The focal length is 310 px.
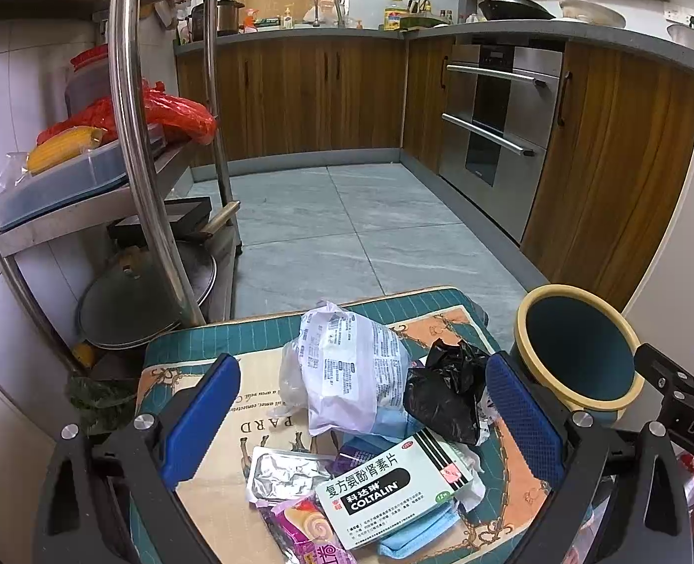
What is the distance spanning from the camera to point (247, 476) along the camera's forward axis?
26.8 centimetres

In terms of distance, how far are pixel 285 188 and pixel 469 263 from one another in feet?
3.016

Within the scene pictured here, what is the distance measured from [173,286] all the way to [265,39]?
1.399 metres

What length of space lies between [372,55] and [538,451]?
170.5 centimetres

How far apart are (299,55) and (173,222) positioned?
44.83 inches

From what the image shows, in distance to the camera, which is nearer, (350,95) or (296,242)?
(296,242)

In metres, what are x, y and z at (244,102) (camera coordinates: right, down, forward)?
(-0.534, -0.904, 1.303)

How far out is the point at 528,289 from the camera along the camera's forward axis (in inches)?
32.18

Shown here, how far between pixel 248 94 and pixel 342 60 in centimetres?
50.4

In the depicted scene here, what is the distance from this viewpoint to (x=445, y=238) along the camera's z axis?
1.063 m

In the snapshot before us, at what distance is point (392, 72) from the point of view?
1341 millimetres

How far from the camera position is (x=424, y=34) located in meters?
1.014

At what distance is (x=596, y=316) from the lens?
0.424 metres

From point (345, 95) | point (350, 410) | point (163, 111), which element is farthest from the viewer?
point (345, 95)

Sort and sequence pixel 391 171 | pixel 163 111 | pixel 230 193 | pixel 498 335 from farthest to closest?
pixel 391 171 > pixel 230 193 > pixel 498 335 > pixel 163 111

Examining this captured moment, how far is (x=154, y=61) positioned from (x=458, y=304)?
1.418m

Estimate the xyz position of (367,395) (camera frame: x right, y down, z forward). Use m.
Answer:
(0.019, 0.110, 0.284)

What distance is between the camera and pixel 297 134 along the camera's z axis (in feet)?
4.853

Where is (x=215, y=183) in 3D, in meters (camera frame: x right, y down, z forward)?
(-0.720, -0.527, 1.495)

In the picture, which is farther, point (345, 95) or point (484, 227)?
point (345, 95)

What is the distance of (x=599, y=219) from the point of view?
1.675 feet

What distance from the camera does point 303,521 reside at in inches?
7.97

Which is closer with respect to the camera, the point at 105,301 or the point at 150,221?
the point at 150,221
